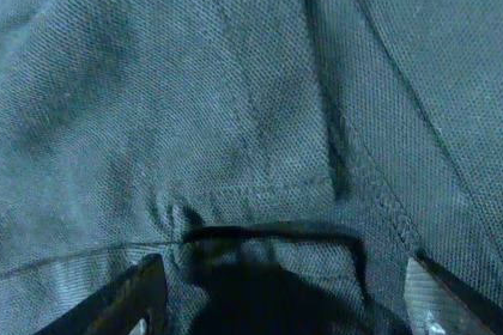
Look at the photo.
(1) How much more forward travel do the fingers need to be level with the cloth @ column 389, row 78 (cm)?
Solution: 1.5 cm more.
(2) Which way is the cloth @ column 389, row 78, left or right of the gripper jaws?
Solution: From what I can see, right.
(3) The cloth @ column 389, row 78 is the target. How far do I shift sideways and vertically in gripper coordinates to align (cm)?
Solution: The gripper should go 2.2 cm right and 4.5 cm up.
